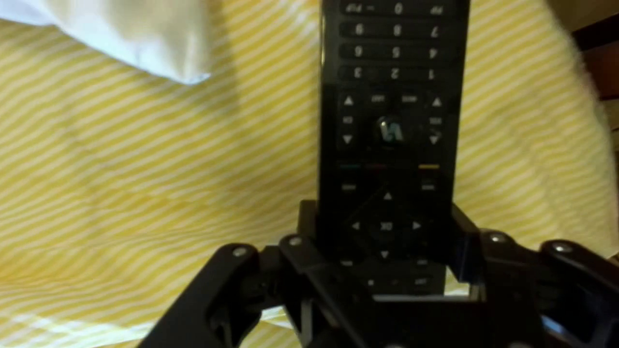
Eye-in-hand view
[request] distance camera point (546, 131)
In cm, please. Format: JSON
[reply] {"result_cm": 24.5}
[request] camera to point (266, 118) distance pls
In cm, please. Format: JSON
[reply] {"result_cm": 24.0}
[request] Which is farther away in this picture, the remote control at (391, 140) or point (163, 40)? Format: JSON
[reply] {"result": "point (163, 40)"}
